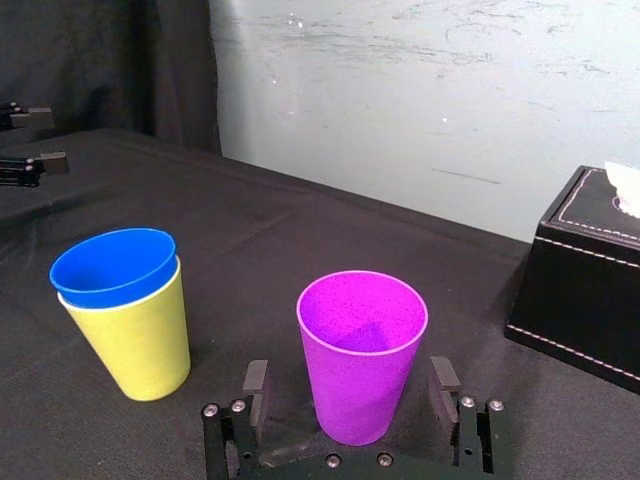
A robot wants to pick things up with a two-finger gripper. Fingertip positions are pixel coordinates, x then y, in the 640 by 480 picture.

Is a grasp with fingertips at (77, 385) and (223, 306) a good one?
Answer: No

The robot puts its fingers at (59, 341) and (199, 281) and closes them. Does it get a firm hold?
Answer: Yes

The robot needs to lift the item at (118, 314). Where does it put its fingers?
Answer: [[46, 326], [200, 274]]

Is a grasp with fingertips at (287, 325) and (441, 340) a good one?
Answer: Yes

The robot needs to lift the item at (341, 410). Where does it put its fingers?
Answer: [[280, 342], [442, 353]]

